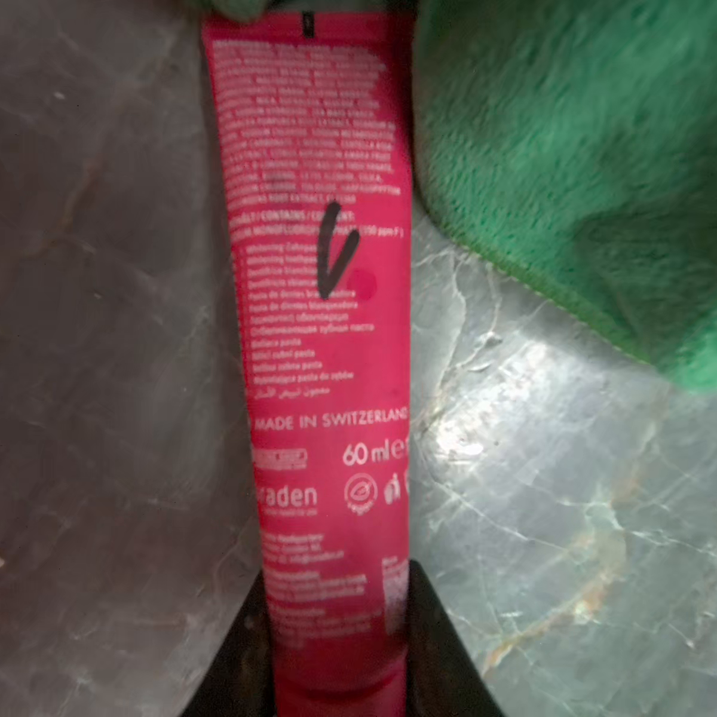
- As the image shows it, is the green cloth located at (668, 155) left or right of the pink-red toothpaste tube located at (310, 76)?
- Right
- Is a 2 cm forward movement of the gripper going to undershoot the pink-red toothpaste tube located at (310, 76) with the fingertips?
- Yes
